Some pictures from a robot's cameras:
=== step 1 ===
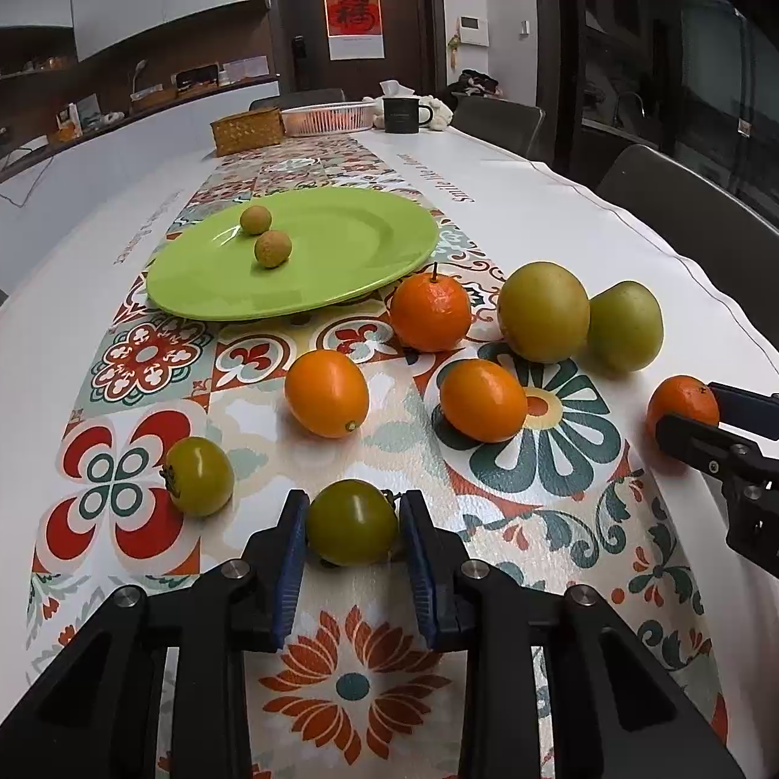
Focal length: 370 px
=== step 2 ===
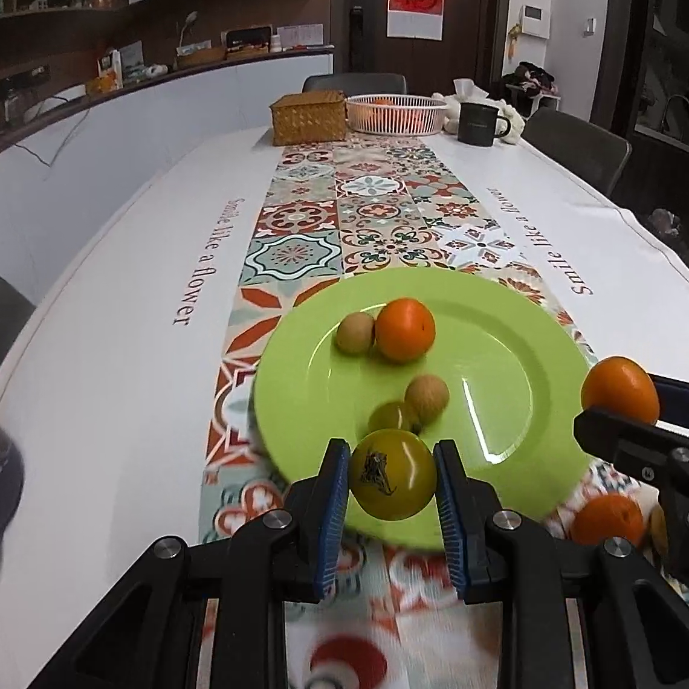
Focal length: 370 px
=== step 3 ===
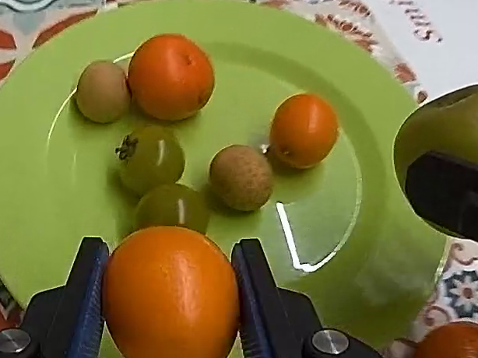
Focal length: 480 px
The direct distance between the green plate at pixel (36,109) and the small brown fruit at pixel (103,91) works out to 0.04 m.
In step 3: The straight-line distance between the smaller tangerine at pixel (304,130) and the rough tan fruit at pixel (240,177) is 0.04 m.
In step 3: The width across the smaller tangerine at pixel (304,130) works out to 0.03 m.
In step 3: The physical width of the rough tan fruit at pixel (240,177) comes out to 0.03 m.
